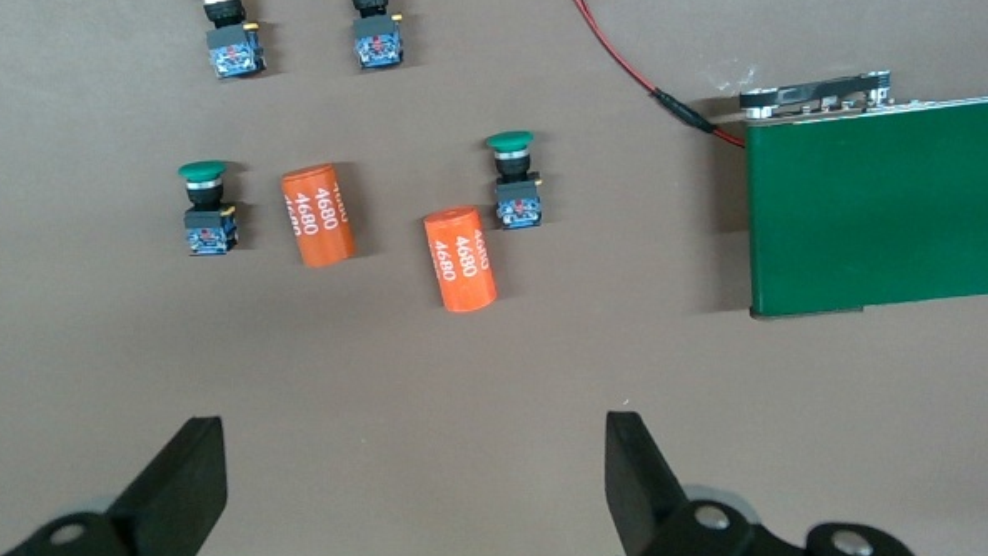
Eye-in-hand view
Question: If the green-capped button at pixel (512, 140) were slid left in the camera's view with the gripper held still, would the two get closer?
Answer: Yes

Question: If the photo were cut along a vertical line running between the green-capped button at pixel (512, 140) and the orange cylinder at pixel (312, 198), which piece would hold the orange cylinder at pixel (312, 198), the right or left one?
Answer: Left

